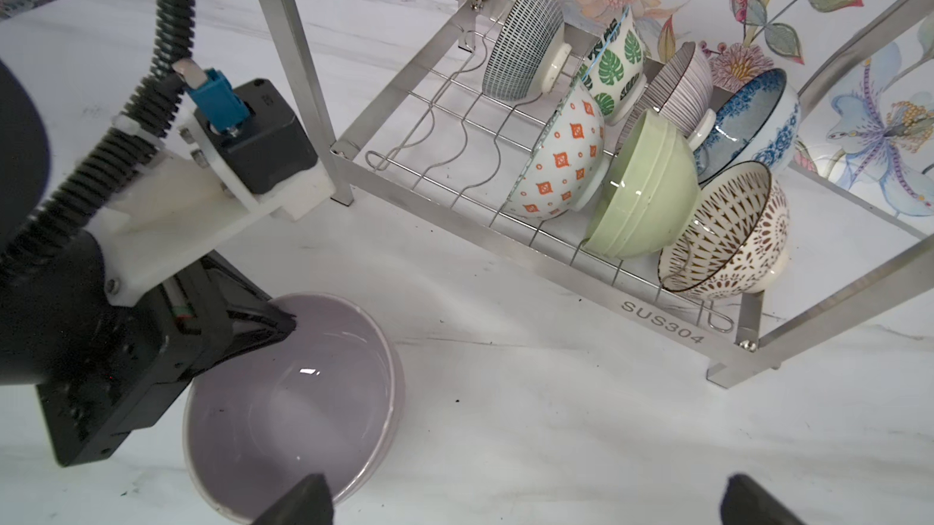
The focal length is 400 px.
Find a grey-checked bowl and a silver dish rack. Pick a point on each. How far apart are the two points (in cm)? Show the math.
Grey-checked bowl: at (521, 43), depth: about 36.0 cm
Silver dish rack: at (659, 321), depth: about 30.7 cm
Offset in the image plane: about 25.3 cm
Depth offset = 36.0 - 30.7 = 5.3 cm
Straight-line distance = sqrt(offset in the image plane^2 + depth offset^2) = sqrt(25.3^2 + 5.3^2) = 25.8 cm
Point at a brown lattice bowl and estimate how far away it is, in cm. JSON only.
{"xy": [730, 227], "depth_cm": 34.4}
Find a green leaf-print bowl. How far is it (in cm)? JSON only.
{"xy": [619, 63], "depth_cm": 35.0}
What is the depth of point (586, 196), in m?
0.322
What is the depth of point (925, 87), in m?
0.431
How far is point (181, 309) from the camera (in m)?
0.161
